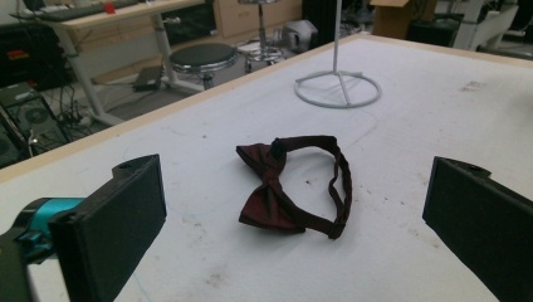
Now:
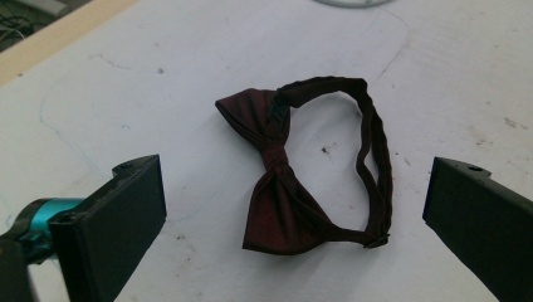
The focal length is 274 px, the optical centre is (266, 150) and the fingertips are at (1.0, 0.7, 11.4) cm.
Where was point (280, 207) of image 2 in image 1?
[268, 204]
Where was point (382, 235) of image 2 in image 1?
[339, 222]
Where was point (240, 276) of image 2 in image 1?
[235, 250]
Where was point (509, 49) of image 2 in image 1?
[450, 132]
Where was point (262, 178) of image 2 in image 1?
[258, 187]
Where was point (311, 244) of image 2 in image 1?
[287, 227]
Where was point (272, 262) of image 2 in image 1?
[260, 243]
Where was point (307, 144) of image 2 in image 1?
[296, 178]
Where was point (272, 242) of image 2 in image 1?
[260, 218]
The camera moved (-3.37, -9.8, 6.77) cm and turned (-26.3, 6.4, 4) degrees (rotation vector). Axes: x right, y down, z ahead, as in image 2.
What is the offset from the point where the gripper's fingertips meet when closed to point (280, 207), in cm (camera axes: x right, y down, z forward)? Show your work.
In image 1: (268, 204)
Lens distortion: small
Without the rotation = (268, 204) rotated by (26.3, -6.4, -4) degrees = (236, 77)
Parallax in y = 77 - 207 = -130 px
Pixels from centre = 77 - 150 = -73 px
Depth = (focal length × move down - pixels from centre × move ahead) / parallax = (274 × (-9.8) - (-73) × 6.77) / (-130) = (-2685.2 - (-494.21)) / (-130) = -2190.99 / (-130) = 16.9 cm
Right of the camera = (x - centre x) × depth / focal length = (280 - 266) × 16.9 / 274 = 0.9 cm
Down from the camera = (y - centre y) × depth / focal length = (207 - 150) × 16.9 / 274 = 3.5 cm
From the fingertips = (right, down, depth) - fingertips = (0.9, 3.5, 16.9) - (1.0, 0.7, 11.4) = (-0.1, 2.8, 5.5) cm
Would closing now pinch that exact spot? no
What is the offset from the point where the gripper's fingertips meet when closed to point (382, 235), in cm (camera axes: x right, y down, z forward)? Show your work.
In image 1: (339, 222)
Lens distortion: small
Without the rotation = (339, 222) rotated by (26.3, -6.4, -4) degrees = (306, 90)
Parallax in y = 90 - 235 = -145 px
Pixels from centre = 90 - 150 = -60 px
Depth = (focal length × move down - pixels from centre × move ahead) / parallax = (274 × (-9.8) - (-60) × 6.77) / (-145) = (-2685.2 - (-406.2)) / (-145) = -2279 / (-145) = 15.7 cm
Right of the camera = (x - centre x) × depth / focal length = (382 - 266) × 15.7 / 274 = 6.6 cm
Down from the camera = (y - centre y) × depth / focal length = (235 - 150) × 15.7 / 274 = 4.9 cm
From the fingertips = (right, down, depth) - fingertips = (6.6, 4.9, 15.7) - (1.0, 0.7, 11.4) = (5.6, 4.2, 4.3) cm
Would closing now pinch that exact spot? no
